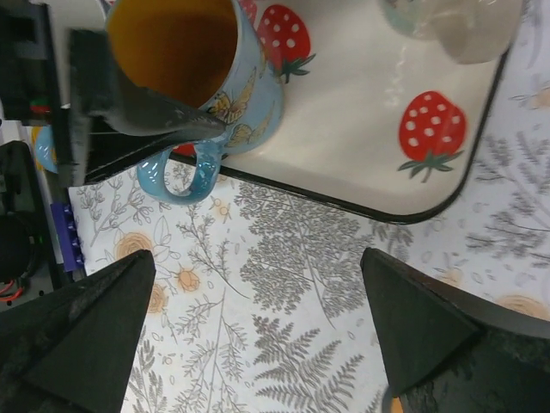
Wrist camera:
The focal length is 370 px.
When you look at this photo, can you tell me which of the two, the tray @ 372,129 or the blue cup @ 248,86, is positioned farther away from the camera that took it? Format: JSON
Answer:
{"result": "tray"}
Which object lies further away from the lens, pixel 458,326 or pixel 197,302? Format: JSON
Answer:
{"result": "pixel 197,302"}
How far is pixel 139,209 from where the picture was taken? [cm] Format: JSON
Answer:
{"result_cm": 32.6}
